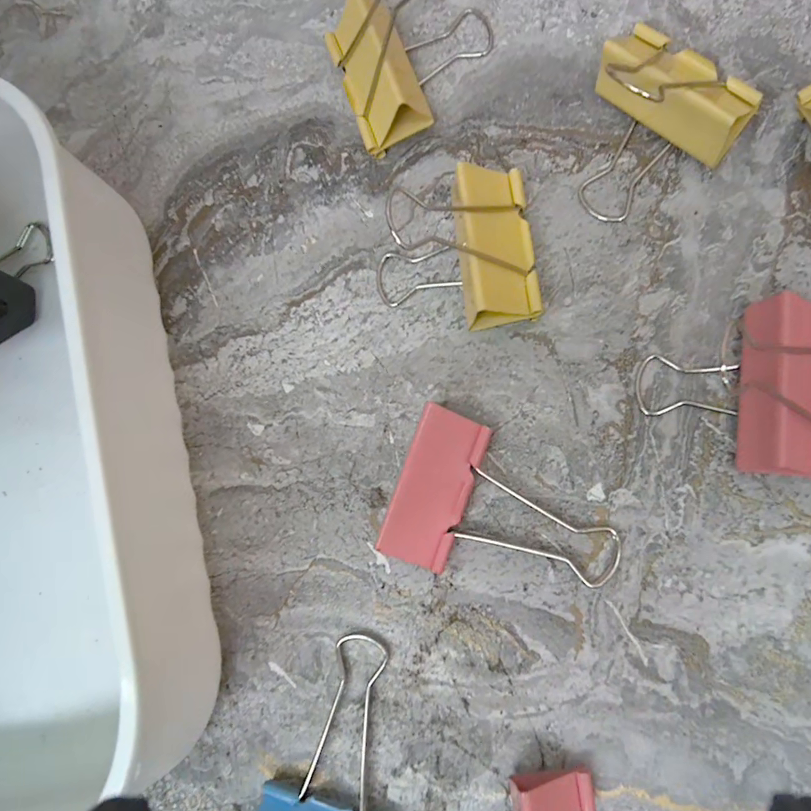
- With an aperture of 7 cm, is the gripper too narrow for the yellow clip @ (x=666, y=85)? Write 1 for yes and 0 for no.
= 0
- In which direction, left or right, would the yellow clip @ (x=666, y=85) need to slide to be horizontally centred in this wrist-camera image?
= left
